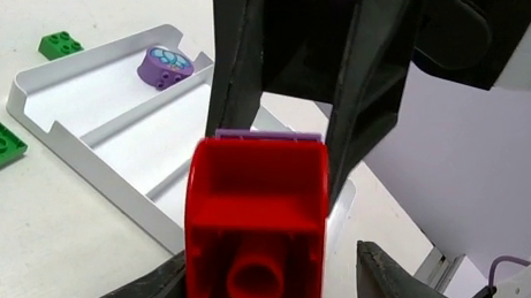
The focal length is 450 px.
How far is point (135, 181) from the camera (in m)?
0.47
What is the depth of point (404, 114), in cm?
79.3
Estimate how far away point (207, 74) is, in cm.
62.3
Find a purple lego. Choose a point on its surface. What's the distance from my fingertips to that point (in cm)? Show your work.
Where the fingertips would meet: pixel (285, 250), depth ≈ 14.9 cm
Purple lego: pixel (165, 68), depth ≈ 55.5 cm
Ahead = object depth - fingertip depth = 55.5 - 14.9 = 40.6 cm
Right of the fingertips ≈ -16.2 cm
Down from the fingertips ≈ -17.9 cm
Distance = sqrt(ahead^2 + right^2 + down^2) = sqrt(40.6^2 + (-16.2)^2 + (-17.9)^2) = 47.2 cm
